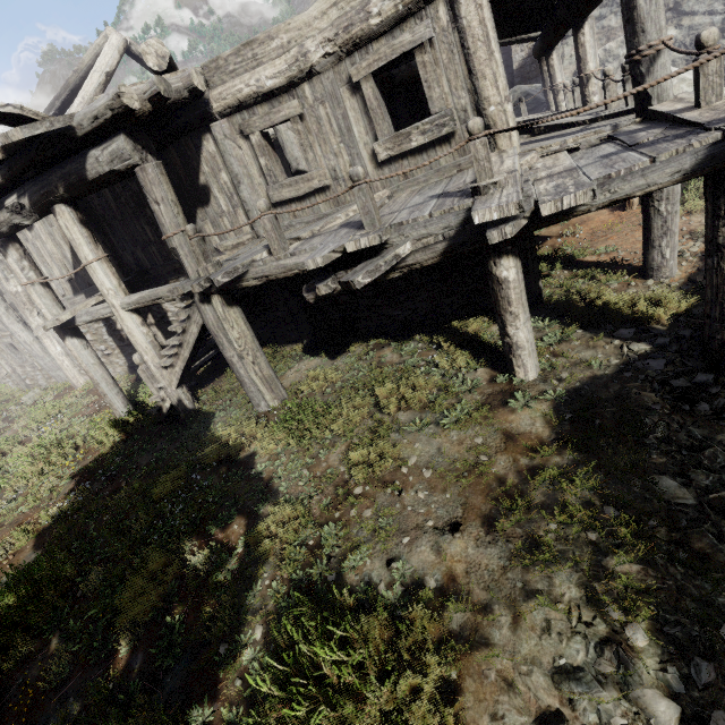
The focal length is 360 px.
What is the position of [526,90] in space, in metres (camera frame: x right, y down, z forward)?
(8.81, -14.66, 19.50)

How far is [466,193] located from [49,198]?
696 centimetres

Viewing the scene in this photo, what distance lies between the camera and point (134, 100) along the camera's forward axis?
5016mm

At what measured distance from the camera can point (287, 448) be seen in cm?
605

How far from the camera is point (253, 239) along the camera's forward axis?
7.91m

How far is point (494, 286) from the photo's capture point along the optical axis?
4781 mm

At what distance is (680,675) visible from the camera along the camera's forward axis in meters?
2.42

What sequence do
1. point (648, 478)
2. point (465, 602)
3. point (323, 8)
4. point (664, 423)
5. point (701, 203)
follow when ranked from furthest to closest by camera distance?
point (701, 203) > point (323, 8) > point (664, 423) > point (648, 478) > point (465, 602)

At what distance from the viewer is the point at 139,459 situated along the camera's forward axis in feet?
24.8

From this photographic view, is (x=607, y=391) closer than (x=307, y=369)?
Yes

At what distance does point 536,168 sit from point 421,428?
3841 mm

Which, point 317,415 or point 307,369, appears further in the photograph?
point 307,369

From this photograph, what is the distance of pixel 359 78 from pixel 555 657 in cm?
757

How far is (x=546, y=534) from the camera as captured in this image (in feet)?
10.9

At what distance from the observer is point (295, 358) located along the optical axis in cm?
887

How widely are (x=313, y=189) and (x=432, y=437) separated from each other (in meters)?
5.16

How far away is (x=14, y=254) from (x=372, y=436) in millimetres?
8398

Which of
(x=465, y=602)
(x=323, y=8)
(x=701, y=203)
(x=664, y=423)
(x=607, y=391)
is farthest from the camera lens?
(x=701, y=203)

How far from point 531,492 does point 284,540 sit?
294 cm

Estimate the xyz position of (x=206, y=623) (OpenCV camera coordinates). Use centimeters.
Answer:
(-165, 277, 385)

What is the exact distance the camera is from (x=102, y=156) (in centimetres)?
557

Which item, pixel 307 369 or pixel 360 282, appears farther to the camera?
pixel 307 369

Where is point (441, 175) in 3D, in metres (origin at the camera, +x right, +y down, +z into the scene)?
(1.35, -3.21, 6.20)
